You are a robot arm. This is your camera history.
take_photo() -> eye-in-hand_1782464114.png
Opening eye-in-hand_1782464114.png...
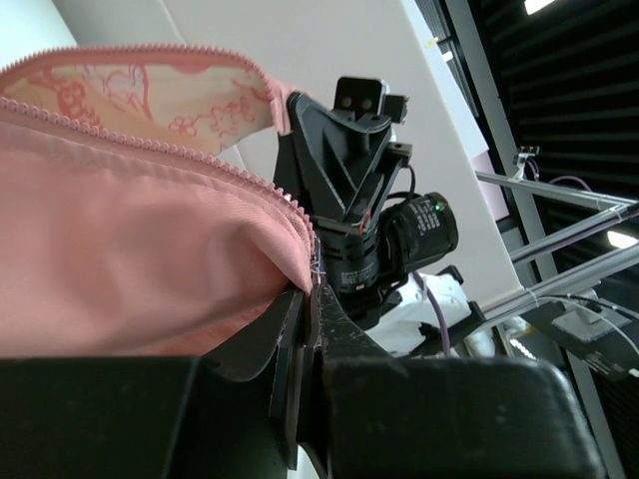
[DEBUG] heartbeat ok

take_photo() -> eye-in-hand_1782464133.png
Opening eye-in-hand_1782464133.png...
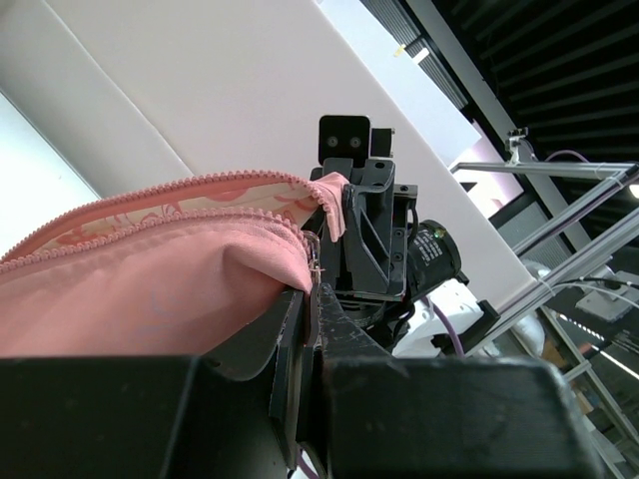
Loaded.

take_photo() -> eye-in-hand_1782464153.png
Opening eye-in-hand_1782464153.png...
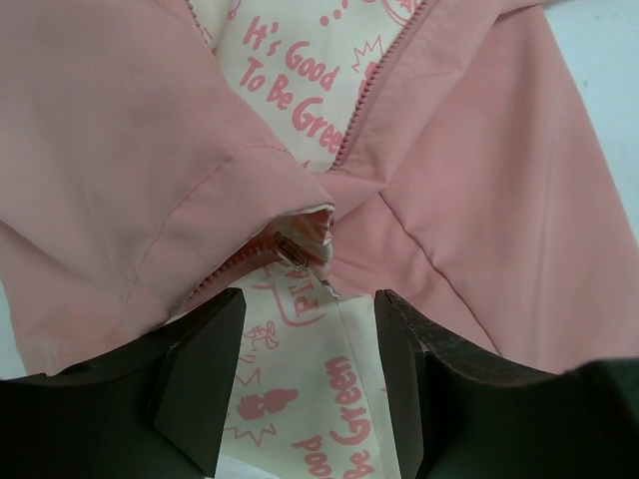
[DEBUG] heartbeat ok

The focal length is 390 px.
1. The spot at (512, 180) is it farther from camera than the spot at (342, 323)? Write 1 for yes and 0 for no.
1
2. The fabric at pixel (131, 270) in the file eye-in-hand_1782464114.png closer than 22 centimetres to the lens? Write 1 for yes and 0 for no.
1
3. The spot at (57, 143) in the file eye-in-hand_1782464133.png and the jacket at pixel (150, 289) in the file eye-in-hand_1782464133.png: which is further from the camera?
the spot at (57, 143) in the file eye-in-hand_1782464133.png
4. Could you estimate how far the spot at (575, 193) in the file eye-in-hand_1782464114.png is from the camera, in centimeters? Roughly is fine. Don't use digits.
one hundred eleven centimetres
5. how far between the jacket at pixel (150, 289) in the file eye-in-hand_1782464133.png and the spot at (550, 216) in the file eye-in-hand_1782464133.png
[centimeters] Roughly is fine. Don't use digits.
four hundred forty-six centimetres
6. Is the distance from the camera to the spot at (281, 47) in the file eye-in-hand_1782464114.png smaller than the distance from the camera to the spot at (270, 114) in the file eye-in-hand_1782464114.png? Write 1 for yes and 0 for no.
0
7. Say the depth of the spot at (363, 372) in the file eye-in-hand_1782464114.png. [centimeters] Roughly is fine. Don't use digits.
three centimetres
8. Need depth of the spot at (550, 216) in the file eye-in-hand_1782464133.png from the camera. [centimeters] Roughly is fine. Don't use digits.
three hundred ninety-one centimetres
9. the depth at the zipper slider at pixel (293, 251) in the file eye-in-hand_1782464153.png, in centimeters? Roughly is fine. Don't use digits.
seventeen centimetres
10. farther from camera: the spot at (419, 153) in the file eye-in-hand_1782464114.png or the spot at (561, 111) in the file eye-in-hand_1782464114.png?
the spot at (561, 111) in the file eye-in-hand_1782464114.png
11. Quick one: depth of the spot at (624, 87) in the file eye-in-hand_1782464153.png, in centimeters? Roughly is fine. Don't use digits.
twenty-three centimetres
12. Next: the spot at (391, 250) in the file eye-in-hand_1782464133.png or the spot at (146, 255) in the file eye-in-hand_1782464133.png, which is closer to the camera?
the spot at (146, 255) in the file eye-in-hand_1782464133.png
